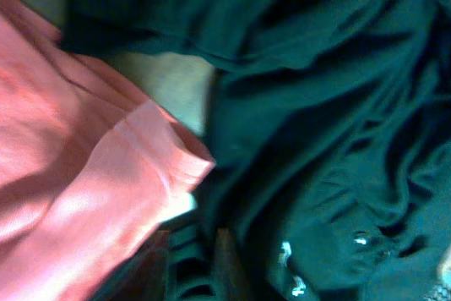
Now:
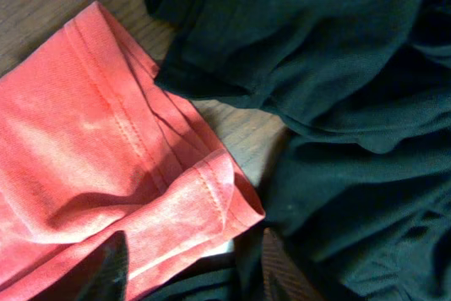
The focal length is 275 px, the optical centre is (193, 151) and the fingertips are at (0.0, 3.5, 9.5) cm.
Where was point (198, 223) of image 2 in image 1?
[136, 190]
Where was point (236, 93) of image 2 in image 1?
[143, 37]
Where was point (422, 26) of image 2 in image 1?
out of view
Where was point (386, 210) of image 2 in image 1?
[327, 128]
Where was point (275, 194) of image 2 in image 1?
[219, 138]
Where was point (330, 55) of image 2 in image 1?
out of view
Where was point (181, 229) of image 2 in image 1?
[118, 202]
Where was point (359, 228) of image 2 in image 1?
[303, 152]
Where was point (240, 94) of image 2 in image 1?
[147, 37]
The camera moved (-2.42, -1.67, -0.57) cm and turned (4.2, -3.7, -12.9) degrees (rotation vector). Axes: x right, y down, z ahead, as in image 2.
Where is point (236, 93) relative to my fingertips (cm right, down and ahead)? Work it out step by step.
Match in image 1: (143, 37)
Lens distortion: small
Without the rotation = (143, 37) rotated by (-4.2, 3.7, 12.9) degrees = (186, 55)
Shift in x = 186 − 236 = -50 px
Pixels from centre = 186 − 193 = -7 px
Depth = (focal length × move right − pixels from centre × move ahead) ÷ shift = (275 × (-2.42) − (-7) × (-0.57)) ÷ (-50) = (-665.5 − 3.99) ÷ (-50) = -669.49 ÷ (-50) = 13.4 cm
Right of the camera = (x − centre x) × depth ÷ focal length = (236 − 193) × 13.4 ÷ 275 = 2.1 cm
Down from the camera = (y − centre y) × depth ÷ focal length = (93 − 151) × 13.4 ÷ 275 = -2.8 cm
From the fingertips = (right, down, depth) − fingertips = (2.1, -2.8, 13.4) − (0.0, 3.5, 9.5) = (2.1, -6.3, 3.9) cm
Between the fingers? no
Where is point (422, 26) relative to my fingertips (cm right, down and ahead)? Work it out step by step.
Match in image 1: out of view, so can't triangulate
Estimated depth ≈ 12.2 cm
Right of the camera ≈ 10.3 cm
Down from the camera ≈ -5.6 cm
From the fingertips = (right, down, depth) − fingertips = (10.3, -5.6, 12.2) − (0.0, 3.5, 9.5) = (10.3, -9.1, 2.7) cm
Between the fingers? no
